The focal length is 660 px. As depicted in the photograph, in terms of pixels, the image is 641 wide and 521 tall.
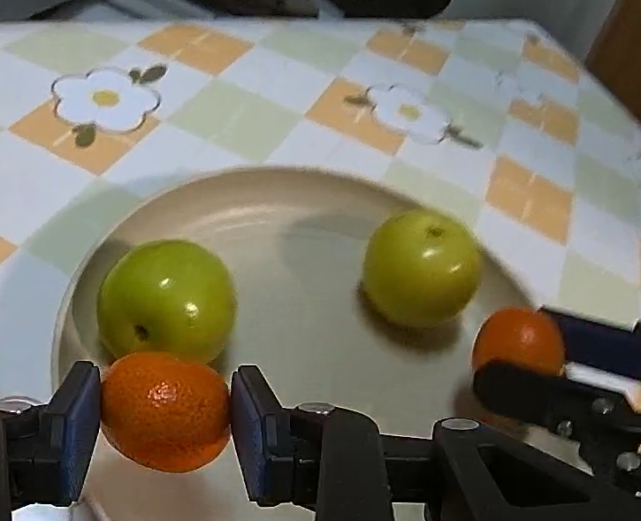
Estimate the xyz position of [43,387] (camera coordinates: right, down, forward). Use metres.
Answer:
(-0.093, 0.045, 0.211)

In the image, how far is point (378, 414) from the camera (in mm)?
245

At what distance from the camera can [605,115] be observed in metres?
0.491

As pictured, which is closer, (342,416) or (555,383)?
(342,416)

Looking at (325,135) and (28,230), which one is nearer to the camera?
(28,230)

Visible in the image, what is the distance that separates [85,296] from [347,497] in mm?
158

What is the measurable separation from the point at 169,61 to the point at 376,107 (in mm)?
125

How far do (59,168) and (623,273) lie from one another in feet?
1.019

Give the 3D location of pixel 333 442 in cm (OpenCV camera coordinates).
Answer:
(0.3, 2.7, 9.8)

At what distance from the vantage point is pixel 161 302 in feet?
0.649

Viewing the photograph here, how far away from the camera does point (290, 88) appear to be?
1.237ft

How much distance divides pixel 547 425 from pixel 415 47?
1.093 ft

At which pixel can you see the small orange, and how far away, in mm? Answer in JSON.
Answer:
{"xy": [167, 410], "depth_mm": 141}

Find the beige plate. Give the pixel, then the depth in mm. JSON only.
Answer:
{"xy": [264, 201], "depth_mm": 280}

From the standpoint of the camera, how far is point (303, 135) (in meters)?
0.349

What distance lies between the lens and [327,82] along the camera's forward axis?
0.392 meters

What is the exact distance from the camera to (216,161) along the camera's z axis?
31.4cm

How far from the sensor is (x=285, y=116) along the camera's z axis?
356mm

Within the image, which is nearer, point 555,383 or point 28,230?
point 555,383
